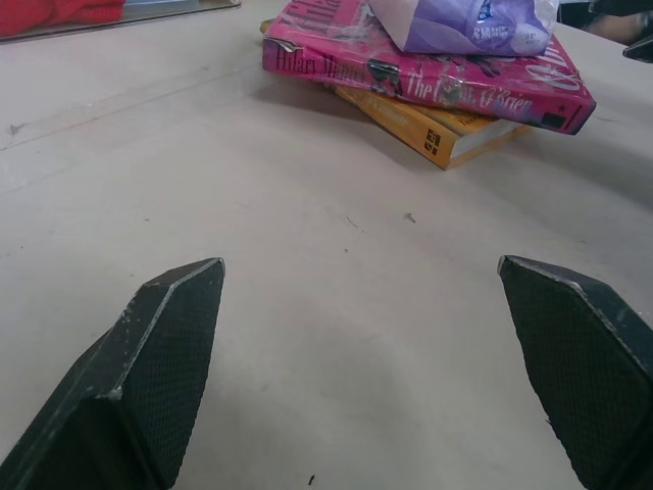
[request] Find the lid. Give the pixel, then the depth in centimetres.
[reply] Not in frame.
